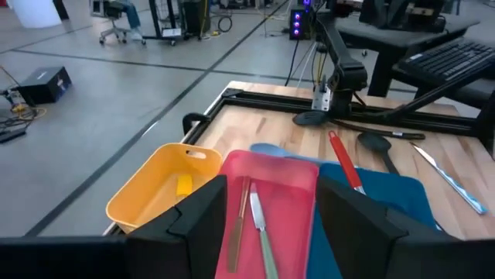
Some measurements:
In the wrist camera image, which vertical direction is the pink tray seen at (284,177) from the slim green-handled utensil seen at (271,267)? Reply with down or up. up
Is the pink tray seen at (284,177) right or left of the gripper's fingertips from this viewpoint? right
Ignoring left and right, is the pink tray seen at (284,177) up or down from the slim copper-coloured metal utensil seen at (236,232) in the picture? up
Left or right: which lateral move takes the gripper toward the slim copper-coloured metal utensil seen at (236,232)? left
Would the fingertips end up short of the pink tray seen at (284,177) if the gripper moved forward exactly 0.6 m? True or false? false
